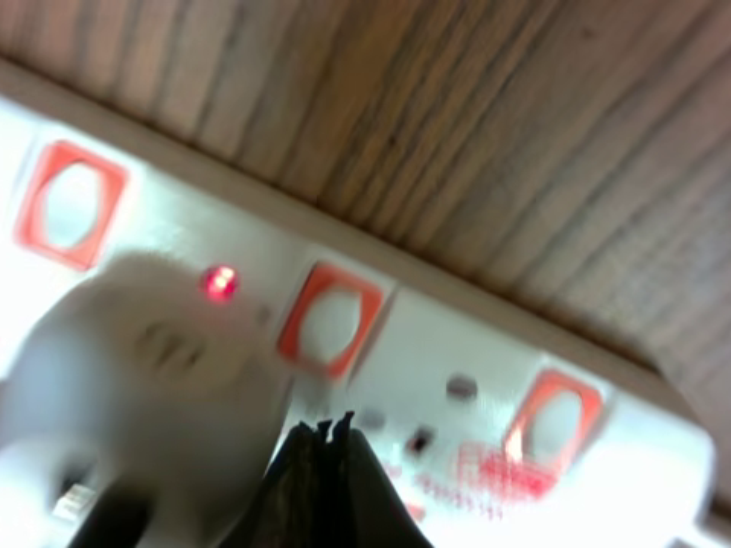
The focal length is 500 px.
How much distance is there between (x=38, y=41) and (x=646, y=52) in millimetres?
120

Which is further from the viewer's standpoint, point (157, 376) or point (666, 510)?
point (666, 510)

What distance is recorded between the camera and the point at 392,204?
111 millimetres

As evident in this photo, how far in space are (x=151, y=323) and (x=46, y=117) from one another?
0.145ft

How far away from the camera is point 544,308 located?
123 millimetres

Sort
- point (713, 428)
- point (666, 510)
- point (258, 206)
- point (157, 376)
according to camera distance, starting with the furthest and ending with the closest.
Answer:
point (713, 428)
point (666, 510)
point (258, 206)
point (157, 376)

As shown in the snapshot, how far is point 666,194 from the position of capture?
0.356 feet

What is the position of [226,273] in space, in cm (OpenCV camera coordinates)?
(-2.7, 0.0, 9.5)

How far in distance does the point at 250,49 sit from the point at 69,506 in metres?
0.087

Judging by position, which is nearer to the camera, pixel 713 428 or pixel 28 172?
pixel 28 172

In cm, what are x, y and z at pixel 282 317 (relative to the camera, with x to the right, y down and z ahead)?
(-1.7, 0.9, 9.8)

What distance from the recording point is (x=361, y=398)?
0.106 m

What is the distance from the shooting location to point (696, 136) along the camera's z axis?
0.337 ft

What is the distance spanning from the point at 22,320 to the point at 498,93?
0.354 feet

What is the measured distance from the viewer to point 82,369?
0.069m

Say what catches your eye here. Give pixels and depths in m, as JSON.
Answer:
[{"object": "plug", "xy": [143, 404], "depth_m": 0.069}, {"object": "red-framed switch", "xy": [329, 318], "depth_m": 0.100}, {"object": "strip", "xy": [465, 379], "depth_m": 0.105}, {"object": "small red light", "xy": [217, 282], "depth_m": 0.095}]

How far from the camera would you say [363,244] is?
4.22 inches

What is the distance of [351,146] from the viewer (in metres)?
0.105
